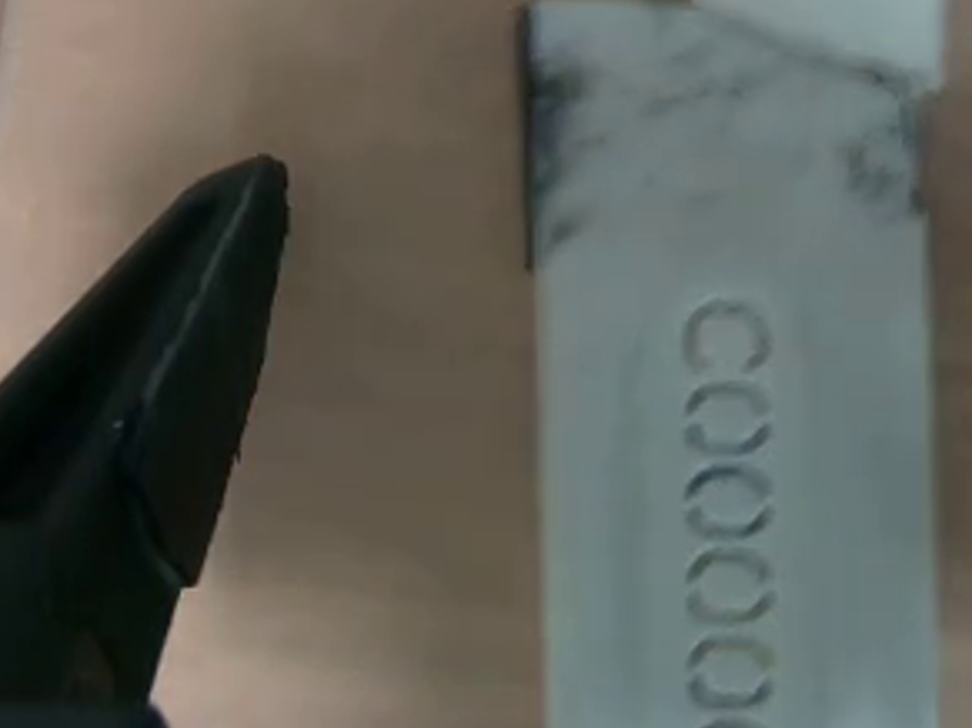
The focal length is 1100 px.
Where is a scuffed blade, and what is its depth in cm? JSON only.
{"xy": [733, 228], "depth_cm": 12.1}
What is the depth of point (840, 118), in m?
0.122
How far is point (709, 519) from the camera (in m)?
0.118
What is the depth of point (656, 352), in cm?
12.0
